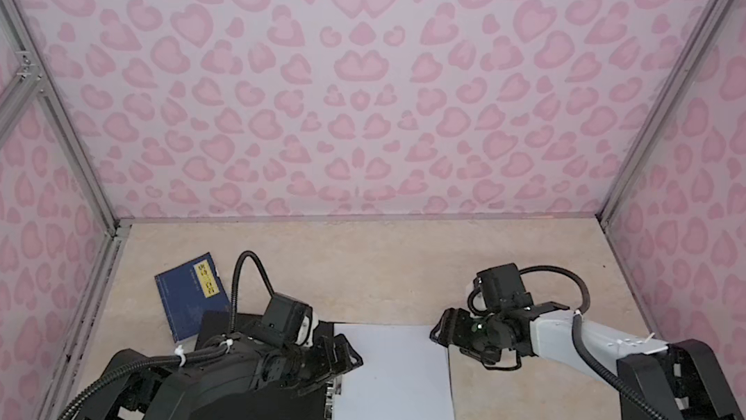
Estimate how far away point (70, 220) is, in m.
1.120
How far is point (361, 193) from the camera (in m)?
1.220
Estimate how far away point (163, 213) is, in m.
1.257
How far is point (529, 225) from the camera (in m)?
1.223
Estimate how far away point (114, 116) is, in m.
1.058
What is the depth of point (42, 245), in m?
1.016
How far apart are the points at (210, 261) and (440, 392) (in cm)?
55.3
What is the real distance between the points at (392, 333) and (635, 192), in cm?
65.2
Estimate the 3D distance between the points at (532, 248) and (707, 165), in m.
0.359
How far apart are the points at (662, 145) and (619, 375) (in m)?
0.754
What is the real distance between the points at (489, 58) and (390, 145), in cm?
25.7
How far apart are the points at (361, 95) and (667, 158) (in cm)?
63.2
